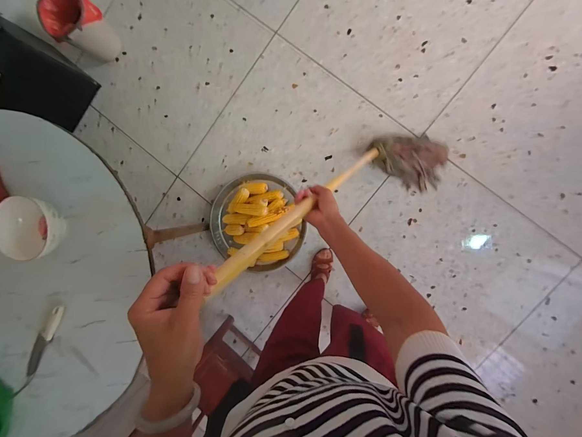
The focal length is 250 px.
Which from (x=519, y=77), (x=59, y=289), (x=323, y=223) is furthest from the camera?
(x=519, y=77)

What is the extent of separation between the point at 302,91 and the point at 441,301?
1222 millimetres

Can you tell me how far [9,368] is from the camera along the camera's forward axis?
0.928 m

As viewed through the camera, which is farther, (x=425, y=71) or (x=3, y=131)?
(x=425, y=71)

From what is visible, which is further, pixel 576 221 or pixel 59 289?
pixel 576 221

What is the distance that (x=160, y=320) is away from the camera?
25.2 centimetres

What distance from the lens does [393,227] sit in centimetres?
122.5

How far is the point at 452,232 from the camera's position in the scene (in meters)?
1.190

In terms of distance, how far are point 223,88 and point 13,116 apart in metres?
0.809

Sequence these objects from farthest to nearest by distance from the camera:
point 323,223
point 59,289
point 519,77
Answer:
point 519,77, point 59,289, point 323,223

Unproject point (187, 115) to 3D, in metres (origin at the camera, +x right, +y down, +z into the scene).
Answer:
(-0.556, -0.551, 1.351)

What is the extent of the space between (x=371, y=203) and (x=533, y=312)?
2.917 ft

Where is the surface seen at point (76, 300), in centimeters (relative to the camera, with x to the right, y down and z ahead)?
(-69.0, 26.2, 80.8)

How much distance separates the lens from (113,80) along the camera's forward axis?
4.605 feet

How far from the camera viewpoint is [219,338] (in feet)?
3.857

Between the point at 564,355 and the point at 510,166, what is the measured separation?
891mm

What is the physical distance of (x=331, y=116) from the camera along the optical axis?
123.1 cm

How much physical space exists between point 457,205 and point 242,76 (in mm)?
1227

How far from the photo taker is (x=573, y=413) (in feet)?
3.755

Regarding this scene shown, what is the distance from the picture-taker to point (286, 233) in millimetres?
1245

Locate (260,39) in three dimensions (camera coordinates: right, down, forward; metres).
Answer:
(-0.154, -0.896, 1.264)

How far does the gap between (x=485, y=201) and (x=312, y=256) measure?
2.782ft

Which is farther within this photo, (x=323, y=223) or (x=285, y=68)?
(x=285, y=68)
